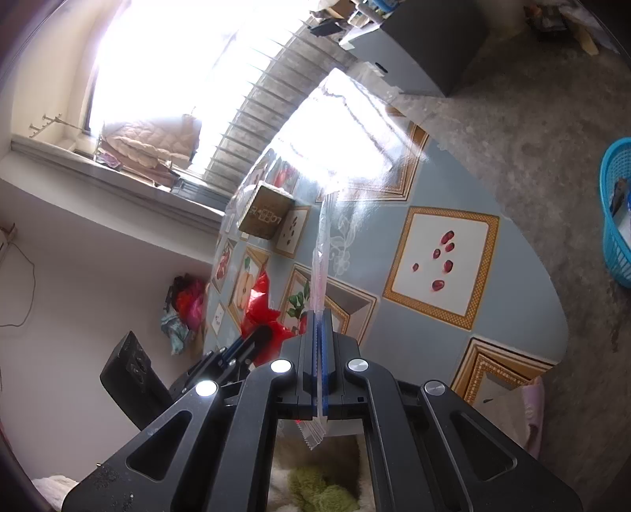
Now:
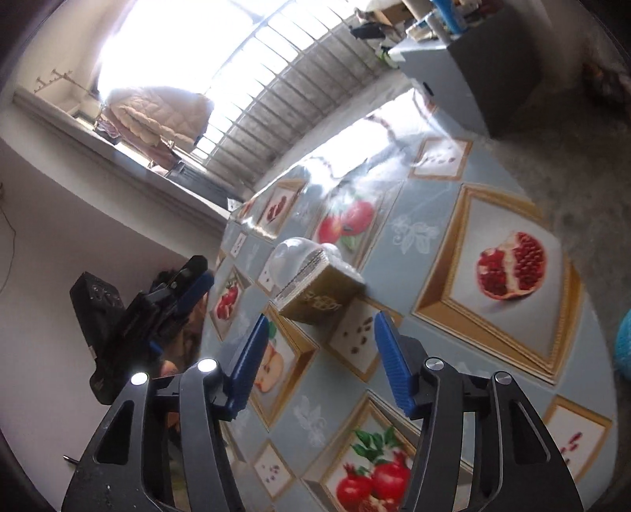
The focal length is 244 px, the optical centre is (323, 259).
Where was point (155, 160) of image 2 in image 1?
[156, 180]
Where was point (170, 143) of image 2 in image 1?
[168, 163]
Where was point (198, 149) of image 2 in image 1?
[194, 164]
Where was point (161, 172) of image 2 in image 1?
[164, 190]
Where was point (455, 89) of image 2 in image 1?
[403, 62]
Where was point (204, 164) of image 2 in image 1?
[204, 178]
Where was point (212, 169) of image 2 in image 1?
[212, 182]
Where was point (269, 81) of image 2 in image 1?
[249, 91]
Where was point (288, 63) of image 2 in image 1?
[262, 72]
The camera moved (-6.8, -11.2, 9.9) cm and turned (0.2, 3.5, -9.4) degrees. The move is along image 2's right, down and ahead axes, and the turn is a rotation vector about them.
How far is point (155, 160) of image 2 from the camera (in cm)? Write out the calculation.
Same point in image 1: (156, 180)
Lens distortion: too large to triangulate
Estimated depth: about 137.9 cm
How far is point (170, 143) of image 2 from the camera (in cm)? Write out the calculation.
Same point in image 1: (168, 163)
Lens distortion: too large to triangulate
Estimated depth: about 143.7 cm
